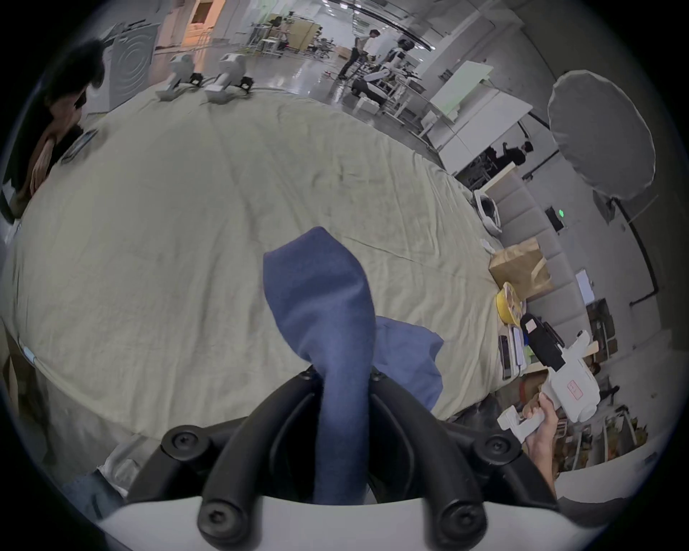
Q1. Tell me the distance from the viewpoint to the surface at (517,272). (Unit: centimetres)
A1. 62.4

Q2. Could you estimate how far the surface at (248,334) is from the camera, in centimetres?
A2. 24.7

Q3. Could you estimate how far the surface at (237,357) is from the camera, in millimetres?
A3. 228

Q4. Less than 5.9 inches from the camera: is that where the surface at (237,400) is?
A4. No.

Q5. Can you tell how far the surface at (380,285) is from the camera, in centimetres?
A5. 39.3

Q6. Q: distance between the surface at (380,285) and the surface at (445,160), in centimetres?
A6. 344.6

